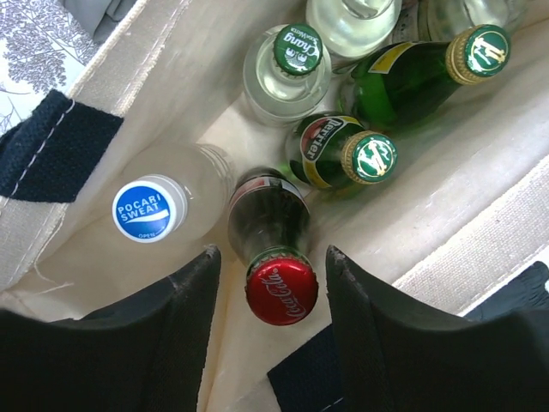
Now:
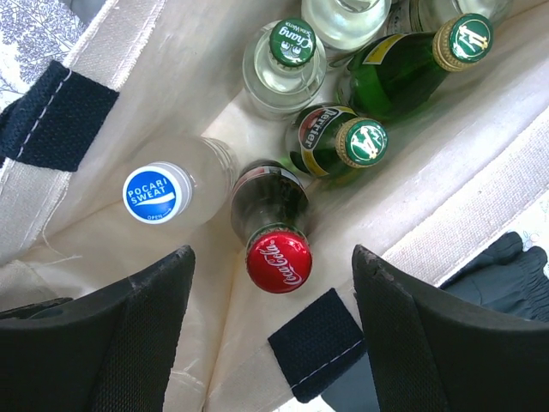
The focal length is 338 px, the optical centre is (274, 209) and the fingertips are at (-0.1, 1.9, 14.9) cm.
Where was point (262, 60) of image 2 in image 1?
[263, 66]
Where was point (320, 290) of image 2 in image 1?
[323, 322]
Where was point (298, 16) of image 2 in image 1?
[303, 21]
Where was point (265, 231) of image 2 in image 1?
[267, 256]
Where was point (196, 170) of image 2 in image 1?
[191, 183]
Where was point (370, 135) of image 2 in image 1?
[378, 150]
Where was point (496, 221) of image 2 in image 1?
[516, 255]
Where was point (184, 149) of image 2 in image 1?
[179, 160]
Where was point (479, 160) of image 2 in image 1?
[496, 186]
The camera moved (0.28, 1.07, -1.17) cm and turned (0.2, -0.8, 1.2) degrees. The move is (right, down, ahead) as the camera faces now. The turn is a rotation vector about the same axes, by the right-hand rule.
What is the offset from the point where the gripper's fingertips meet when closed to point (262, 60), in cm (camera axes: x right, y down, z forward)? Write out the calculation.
Same point in image 1: (263, 66)
Lens distortion: small
Corrected for the turn = (263, 66) rotated by (-0.2, 0.8, -1.2) degrees = (265, 68)
Shift in y = 68 − 60 = 8 px, too small to triangulate
Estimated depth ≈ 21.5 cm
Right of the camera = (x − centre x) × depth ÷ focal length = (262 − 274) × 21.5 ÷ 338 = -0.8 cm
Down from the camera = (y − centre y) × depth ÷ focal length = (60 − 209) × 21.5 ÷ 338 = -9.5 cm
Offset = (right, down, depth) − fingertips = (-0.8, -9.5, 21.5) − (-0.1, 1.9, 14.9) = (-0.7, -11.4, 6.6) cm
Between the fingers? no
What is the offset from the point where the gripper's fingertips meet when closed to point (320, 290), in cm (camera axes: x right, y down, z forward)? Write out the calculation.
Same point in image 1: (323, 322)
Lens distortion: small
Corrected for the turn = (323, 322) rotated by (-0.2, 0.8, -1.2) degrees = (330, 322)
Shift in y = 322 − 290 = 32 px
Pixels from centre = 322 − 209 = 113 px
Depth = (focal length × move down − pixels from centre × move ahead) ÷ shift = (338 × 1.07 − 113 × (-1.17)) ÷ 32 = (361.66 − (-132.21)) ÷ 32 = 493.87 ÷ 32 = 15.4 cm
Right of the camera = (x − centre x) × depth ÷ focal length = (320 − 274) × 15.4 ÷ 338 = 2.1 cm
Down from the camera = (y − centre y) × depth ÷ focal length = (290 − 209) × 15.4 ÷ 338 = 3.7 cm
Offset = (right, down, depth) − fingertips = (2.1, 3.7, 15.4) − (-0.1, 1.9, 14.9) = (2.2, 1.8, 0.5) cm
Between the fingers? maybe
